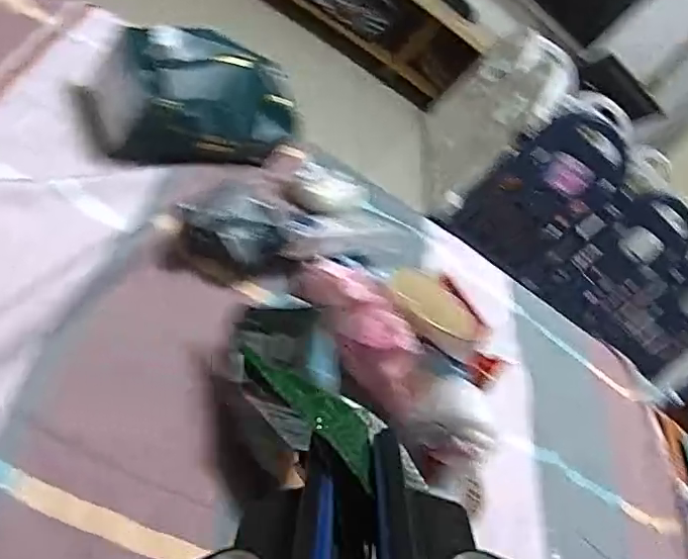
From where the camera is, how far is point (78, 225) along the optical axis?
14.51 inches

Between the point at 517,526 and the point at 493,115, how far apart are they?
1.629 m

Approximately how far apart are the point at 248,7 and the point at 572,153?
1278 mm

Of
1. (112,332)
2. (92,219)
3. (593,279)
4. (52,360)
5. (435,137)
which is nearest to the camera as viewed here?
(52,360)

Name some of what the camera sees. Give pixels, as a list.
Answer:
- green foil wrapper (308, 397)

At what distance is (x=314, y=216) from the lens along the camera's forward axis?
0.531 metres

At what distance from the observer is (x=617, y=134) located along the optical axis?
160.8cm

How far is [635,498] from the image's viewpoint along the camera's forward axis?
0.623 metres

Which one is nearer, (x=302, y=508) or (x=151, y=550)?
(x=302, y=508)

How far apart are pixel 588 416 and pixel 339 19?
79.06 inches

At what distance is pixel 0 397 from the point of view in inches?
10.56

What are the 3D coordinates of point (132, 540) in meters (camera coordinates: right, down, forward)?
(-0.103, 0.126, 0.271)

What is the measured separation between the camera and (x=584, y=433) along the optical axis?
25.04 inches

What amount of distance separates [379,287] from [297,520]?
0.390 m

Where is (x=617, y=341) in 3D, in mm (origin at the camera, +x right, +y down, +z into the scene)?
(986, 218, 2083)

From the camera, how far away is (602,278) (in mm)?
1920

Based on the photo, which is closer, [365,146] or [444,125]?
[365,146]

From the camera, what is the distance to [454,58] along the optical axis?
2.400 m
